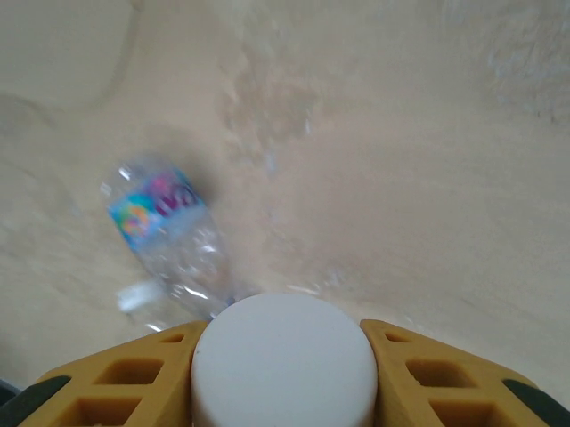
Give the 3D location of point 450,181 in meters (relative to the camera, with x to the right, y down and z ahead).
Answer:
(0.119, -0.021, 0.248)

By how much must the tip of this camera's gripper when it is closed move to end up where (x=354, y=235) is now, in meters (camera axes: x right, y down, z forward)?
(0.055, -0.015, 0.176)

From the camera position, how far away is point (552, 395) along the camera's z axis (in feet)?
0.75

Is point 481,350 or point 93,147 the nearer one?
point 481,350

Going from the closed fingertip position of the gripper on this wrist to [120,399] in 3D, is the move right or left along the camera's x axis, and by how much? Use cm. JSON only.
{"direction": "left", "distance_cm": 2.8}

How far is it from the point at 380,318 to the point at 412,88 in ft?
0.56

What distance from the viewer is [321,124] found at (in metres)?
0.28

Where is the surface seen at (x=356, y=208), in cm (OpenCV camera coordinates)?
(5.7, -0.2, 26.9)

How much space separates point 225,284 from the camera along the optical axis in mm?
288

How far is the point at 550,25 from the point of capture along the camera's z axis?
0.23 meters

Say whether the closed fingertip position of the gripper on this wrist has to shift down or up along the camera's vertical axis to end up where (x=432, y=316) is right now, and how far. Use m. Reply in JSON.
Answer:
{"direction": "down", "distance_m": 0.042}

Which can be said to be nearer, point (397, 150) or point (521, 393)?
point (521, 393)

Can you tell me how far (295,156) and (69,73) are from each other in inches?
10.30

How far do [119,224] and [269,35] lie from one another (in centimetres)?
19.8

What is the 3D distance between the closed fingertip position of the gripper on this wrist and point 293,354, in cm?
2.0

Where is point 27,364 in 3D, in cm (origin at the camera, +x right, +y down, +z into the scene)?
(-28.6, 17.1, 38.9)

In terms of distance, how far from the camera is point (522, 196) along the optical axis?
0.23 m

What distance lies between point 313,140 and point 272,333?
0.723 feet

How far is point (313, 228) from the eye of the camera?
11.04 inches

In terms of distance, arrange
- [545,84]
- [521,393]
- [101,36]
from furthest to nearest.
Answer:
[101,36] > [545,84] > [521,393]

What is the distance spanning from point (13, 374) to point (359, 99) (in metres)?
0.47

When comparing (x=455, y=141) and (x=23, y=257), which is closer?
(x=455, y=141)

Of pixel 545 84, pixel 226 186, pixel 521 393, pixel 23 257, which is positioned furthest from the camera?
pixel 23 257

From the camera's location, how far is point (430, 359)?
7.0 cm

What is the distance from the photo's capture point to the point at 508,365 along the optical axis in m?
0.24

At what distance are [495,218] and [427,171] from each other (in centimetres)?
5.5

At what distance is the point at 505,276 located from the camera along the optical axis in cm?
23.7
